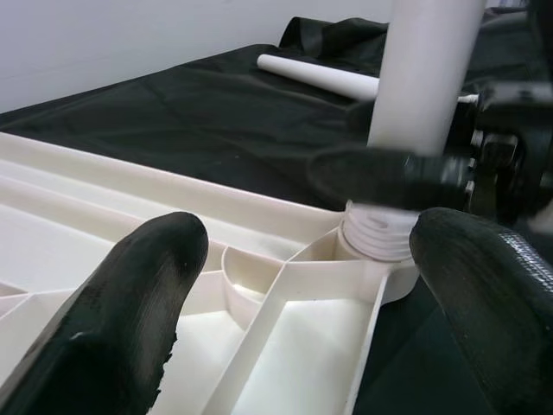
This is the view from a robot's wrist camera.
Looking at this photo, what's the depth of the point at (x=16, y=323)?
[a] 16.4 centimeters
[b] 30.2 centimeters
Answer: a
How much distance separates the camera from the point at (x=302, y=137)?
[a] 38.0 centimeters
[b] 23.3 centimeters
Answer: a
hey which is further back, the point at (x=92, y=80) or the point at (x=52, y=239)
[a] the point at (x=92, y=80)
[b] the point at (x=52, y=239)
Answer: a
At what distance from the camera does the point at (x=299, y=230) appear?
[a] 72.7 centimeters
[b] 20.9 centimeters
[c] 38.9 centimeters
[d] 11.2 centimeters
Answer: b
distance camera the point at (x=244, y=310)
[a] 17.0 centimeters
[b] 9.5 centimeters
[c] 30.7 centimeters
[d] 55.4 centimeters
Answer: a
How much distance separates the camera from the point at (x=335, y=240)?
[a] 12.6 centimeters
[b] 19.6 centimeters
[c] 8.1 centimeters
Answer: b
Distance from the point at (x=335, y=240) to the point at (x=16, y=323)?
[a] 74.1 centimeters
[b] 16.5 centimeters
[c] 34.9 centimeters
Answer: b
